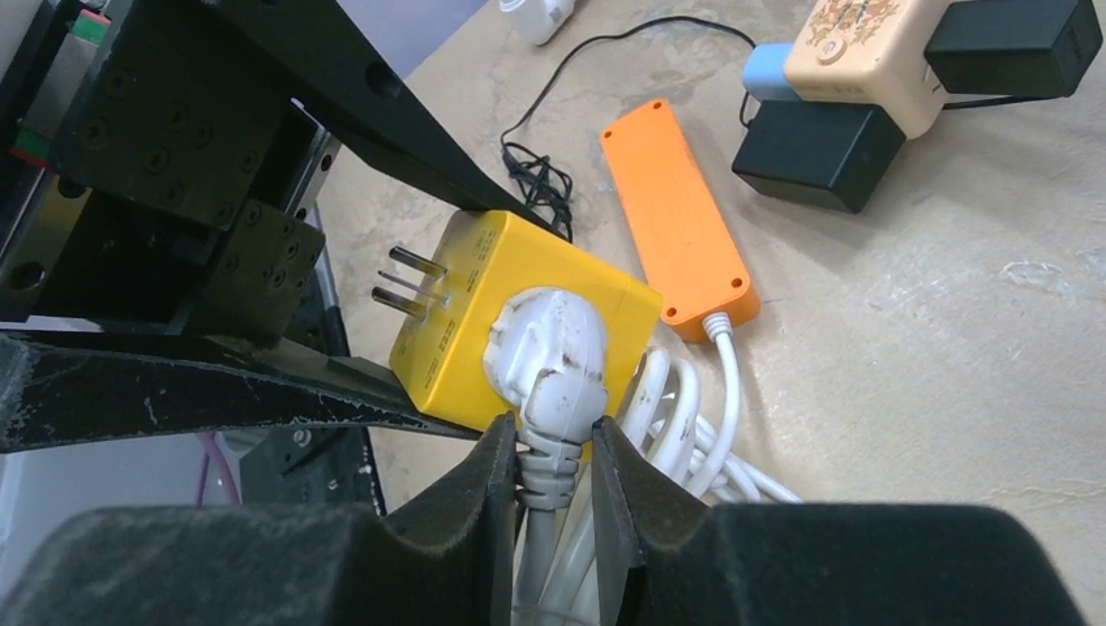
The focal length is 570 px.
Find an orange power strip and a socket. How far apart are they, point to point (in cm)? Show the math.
Orange power strip: pixel (678, 228), depth: about 32.2 cm
Socket: pixel (463, 300), depth: about 15.3 cm
Gap in the image plane: about 10.4 cm
Depth gap = 32.2 - 15.3 = 16.9 cm
Total distance = sqrt(gap in the image plane^2 + depth gap^2) = sqrt(10.4^2 + 16.9^2) = 19.8 cm
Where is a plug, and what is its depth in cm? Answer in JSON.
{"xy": [548, 346], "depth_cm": 14.0}
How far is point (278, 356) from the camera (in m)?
0.159
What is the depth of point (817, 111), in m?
0.284
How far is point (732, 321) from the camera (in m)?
0.304
